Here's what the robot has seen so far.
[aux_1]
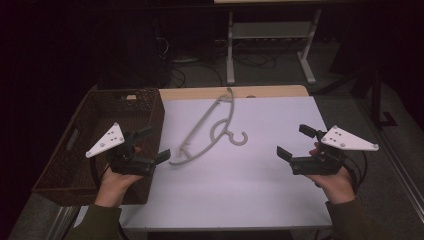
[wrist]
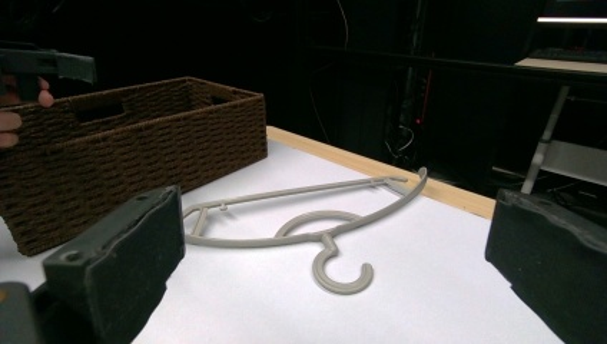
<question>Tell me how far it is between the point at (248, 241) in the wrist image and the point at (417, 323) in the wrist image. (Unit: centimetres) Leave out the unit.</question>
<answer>20.5</answer>
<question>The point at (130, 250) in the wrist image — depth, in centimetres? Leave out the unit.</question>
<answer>6.0</answer>
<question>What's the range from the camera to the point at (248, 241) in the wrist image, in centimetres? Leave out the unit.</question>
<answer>38.2</answer>
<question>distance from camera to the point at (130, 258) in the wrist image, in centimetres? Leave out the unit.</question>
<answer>6.1</answer>
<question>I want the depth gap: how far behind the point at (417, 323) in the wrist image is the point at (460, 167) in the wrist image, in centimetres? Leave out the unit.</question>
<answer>124.9</answer>
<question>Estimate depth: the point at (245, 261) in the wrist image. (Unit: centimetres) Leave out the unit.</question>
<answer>36.2</answer>
